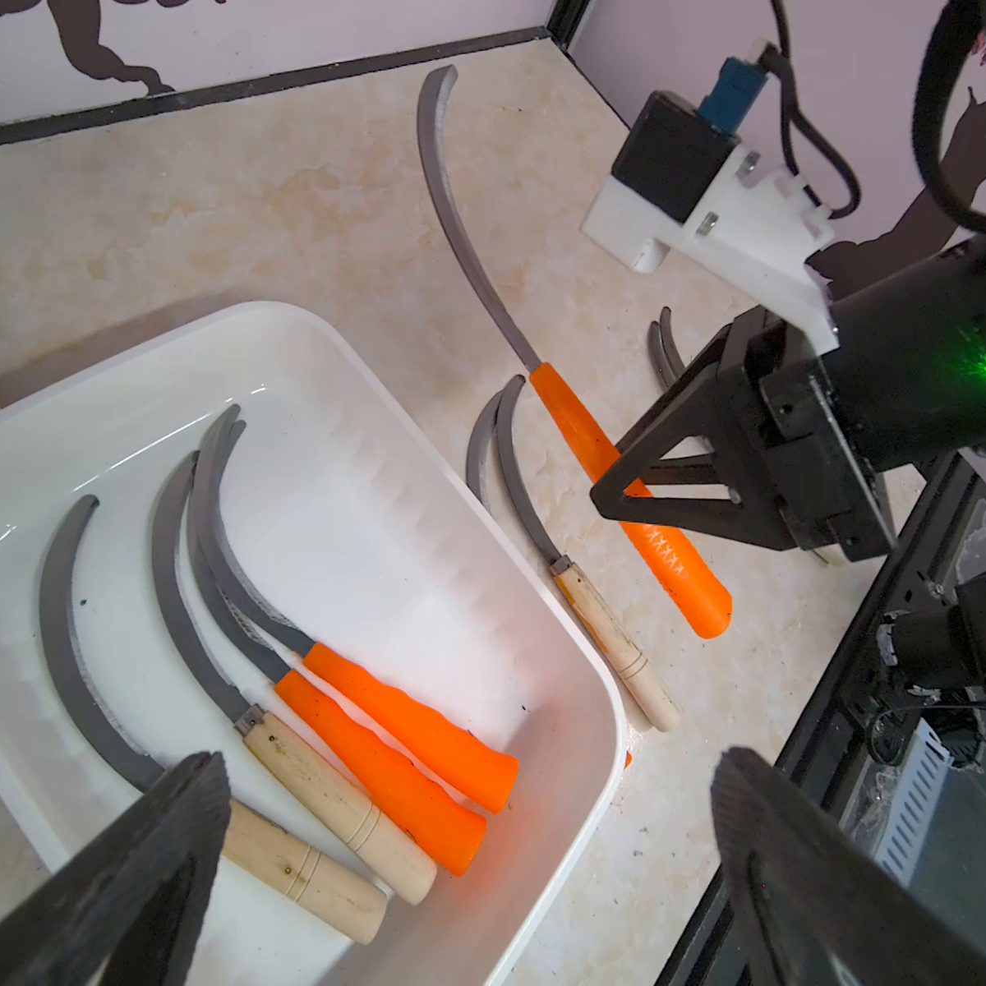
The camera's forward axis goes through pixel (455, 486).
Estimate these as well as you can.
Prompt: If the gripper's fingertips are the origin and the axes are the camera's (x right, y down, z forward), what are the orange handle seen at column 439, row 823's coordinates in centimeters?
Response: (-1.4, 13.4, 21.2)

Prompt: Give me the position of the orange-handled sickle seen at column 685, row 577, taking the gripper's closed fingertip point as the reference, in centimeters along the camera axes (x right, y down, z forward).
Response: (10.0, -0.6, 15.4)

